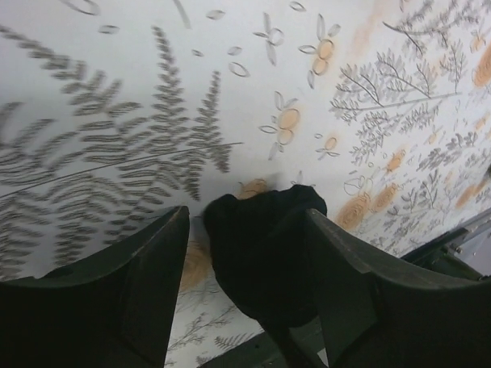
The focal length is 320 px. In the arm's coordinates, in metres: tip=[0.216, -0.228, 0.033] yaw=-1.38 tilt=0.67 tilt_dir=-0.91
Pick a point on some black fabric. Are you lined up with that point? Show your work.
Black fabric: at (257, 232)
Where the gripper would land if lowered straight down: (231, 202)
Offset right in the picture ~ 0.002 m
Offset up in the picture ~ -0.009 m
Picture right, in the arm's axes = (cos(yaw), sin(yaw)) = (cos(-1.38), sin(-1.38)) = (0.190, -0.982)
Picture up, in the arm's axes = (-sin(yaw), cos(yaw)) = (0.982, 0.190)
Move = offset right * picture right + offset up * picture up = 0.002 * (0.190, -0.982) + (-0.009) * (0.982, 0.190) = (-0.008, -0.004) m
New position = tip + move = (0.216, -0.228) + (-0.008, -0.004) = (0.208, -0.232) m
Length of the move = sqrt((-0.008)**2 + (-0.004)**2) = 0.009 m
Lined up (within 0.02 m)? 0.009 < 0.02, so yes
